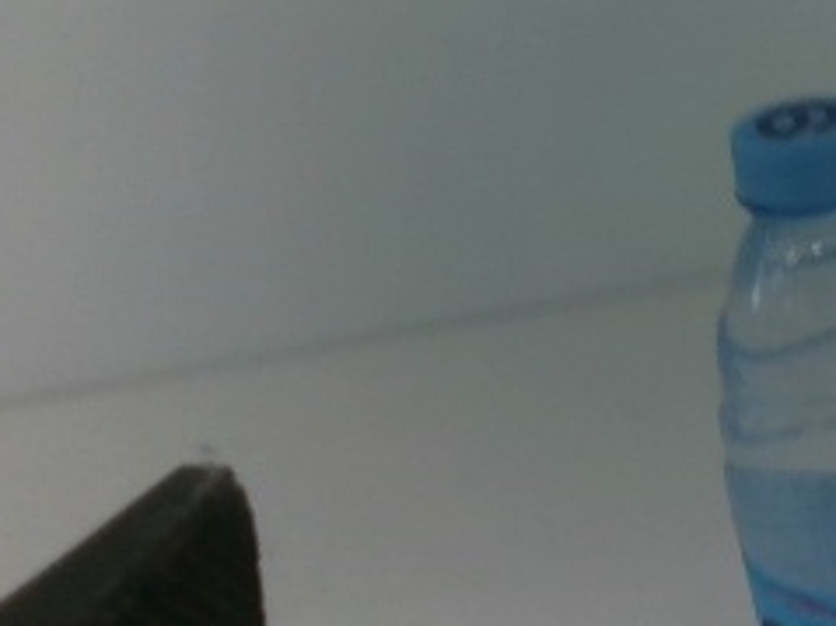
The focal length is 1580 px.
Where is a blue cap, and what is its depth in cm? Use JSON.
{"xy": [806, 148], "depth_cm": 32.2}
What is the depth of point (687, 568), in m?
0.47
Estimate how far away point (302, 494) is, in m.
0.54
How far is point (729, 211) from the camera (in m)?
0.64
